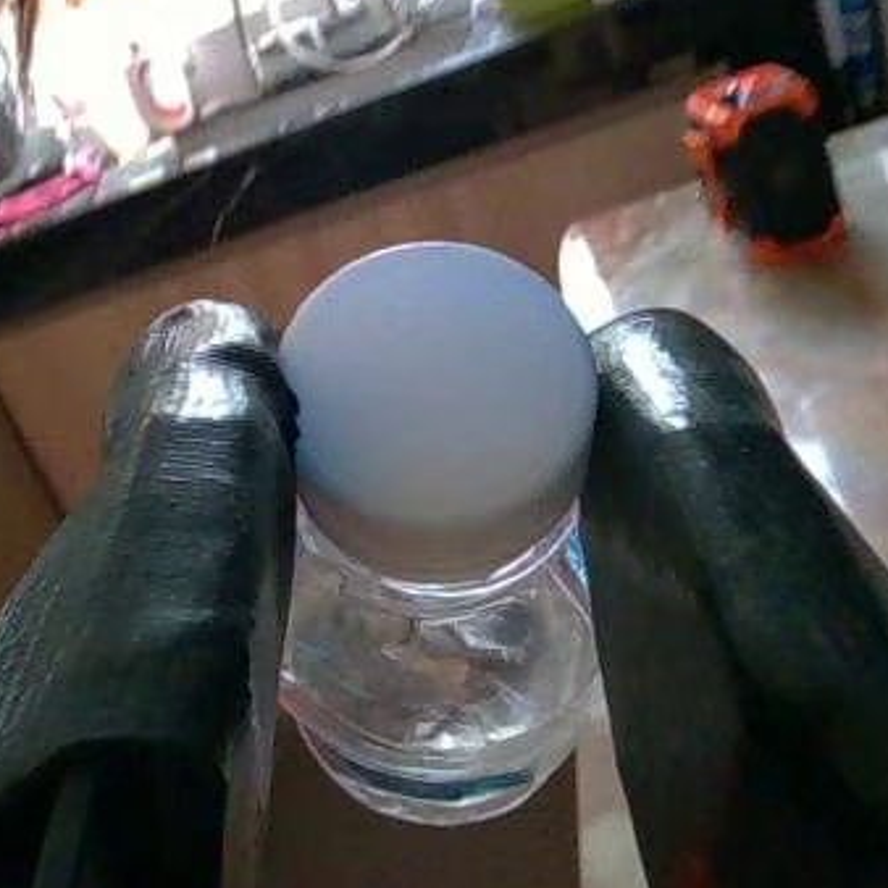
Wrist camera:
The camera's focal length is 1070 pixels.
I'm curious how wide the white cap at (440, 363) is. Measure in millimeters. Around 25 millimeters, I'd say.
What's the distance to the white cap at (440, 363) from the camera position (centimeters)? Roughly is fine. 9 centimeters from the camera.
